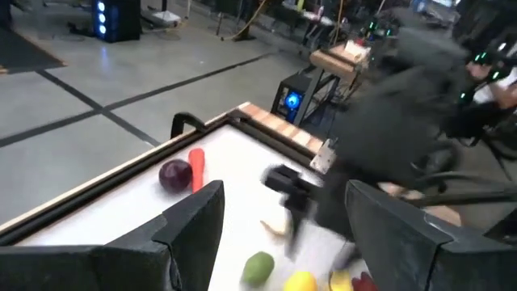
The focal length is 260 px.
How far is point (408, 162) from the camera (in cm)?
19.3
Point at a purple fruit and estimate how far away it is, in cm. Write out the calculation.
Location: (174, 174)
Opposite edges: (159, 175), (191, 175)
Span in pixels = 191 - 159 = 32 px
True span ~ 6.3 cm
Distance from the camera = focal length * true span / span in pixels = 260 * 6.3 / 32 = 51.2 cm
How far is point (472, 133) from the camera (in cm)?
217.2
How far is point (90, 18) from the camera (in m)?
3.116
